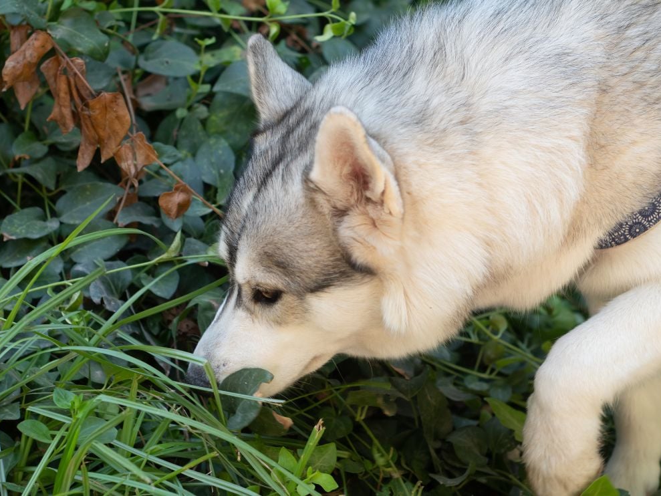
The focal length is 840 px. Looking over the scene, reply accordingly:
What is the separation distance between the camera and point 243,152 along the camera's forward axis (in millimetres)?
4144

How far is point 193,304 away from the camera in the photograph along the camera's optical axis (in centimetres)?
328

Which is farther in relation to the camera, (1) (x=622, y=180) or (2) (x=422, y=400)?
(2) (x=422, y=400)

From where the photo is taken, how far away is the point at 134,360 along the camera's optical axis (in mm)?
2597

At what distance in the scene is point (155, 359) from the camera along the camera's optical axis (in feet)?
10.7

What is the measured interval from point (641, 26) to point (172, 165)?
6.92 ft

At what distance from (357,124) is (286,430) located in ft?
3.99

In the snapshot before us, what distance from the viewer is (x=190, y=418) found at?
2.59 metres

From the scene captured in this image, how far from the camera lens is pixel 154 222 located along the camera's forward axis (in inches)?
143

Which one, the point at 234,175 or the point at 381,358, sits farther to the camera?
the point at 234,175

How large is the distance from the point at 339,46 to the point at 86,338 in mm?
2351

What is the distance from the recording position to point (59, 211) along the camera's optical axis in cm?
368

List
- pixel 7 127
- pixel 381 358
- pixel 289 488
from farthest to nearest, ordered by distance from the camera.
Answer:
pixel 7 127 > pixel 381 358 > pixel 289 488

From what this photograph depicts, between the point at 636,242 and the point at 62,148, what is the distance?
8.23ft

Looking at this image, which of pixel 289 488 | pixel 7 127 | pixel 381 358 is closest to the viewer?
pixel 289 488

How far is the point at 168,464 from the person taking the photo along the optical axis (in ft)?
8.09

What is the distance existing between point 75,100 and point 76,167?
0.40 meters

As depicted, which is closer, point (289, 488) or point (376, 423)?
point (289, 488)

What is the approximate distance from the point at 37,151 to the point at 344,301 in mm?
1833

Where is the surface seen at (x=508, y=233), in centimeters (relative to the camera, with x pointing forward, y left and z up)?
(272, -58, 5)

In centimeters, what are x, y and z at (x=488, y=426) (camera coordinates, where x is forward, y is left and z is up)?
(350, -66, -74)

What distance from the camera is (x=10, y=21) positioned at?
12.4ft

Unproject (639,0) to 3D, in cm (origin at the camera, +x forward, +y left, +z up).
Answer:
(296, -109, 87)
